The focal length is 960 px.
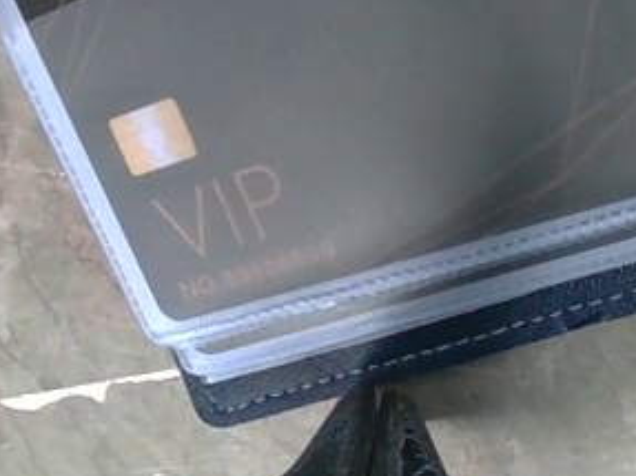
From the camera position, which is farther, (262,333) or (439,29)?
(262,333)

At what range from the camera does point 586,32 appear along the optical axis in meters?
0.113

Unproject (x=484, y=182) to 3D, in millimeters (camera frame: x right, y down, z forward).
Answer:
(22, -7, 124)

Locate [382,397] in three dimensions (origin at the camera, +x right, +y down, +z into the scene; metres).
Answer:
(0.010, 0.023, 0.138)

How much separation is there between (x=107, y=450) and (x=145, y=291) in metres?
0.047

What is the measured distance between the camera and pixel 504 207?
0.125 metres

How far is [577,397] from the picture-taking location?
0.469 ft

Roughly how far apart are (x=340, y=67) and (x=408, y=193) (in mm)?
19

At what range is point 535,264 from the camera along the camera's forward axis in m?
0.130

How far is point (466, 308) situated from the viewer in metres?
0.137

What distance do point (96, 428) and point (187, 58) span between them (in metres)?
0.079

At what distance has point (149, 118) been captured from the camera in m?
0.129

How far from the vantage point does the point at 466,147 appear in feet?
0.401

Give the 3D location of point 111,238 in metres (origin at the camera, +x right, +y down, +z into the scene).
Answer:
(-0.028, 0.000, 0.137)

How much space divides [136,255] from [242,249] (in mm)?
15

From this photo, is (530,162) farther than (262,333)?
No

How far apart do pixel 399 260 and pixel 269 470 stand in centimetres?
5.5

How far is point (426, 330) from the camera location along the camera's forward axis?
0.141 meters

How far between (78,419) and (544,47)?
108mm

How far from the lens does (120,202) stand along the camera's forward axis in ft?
0.441
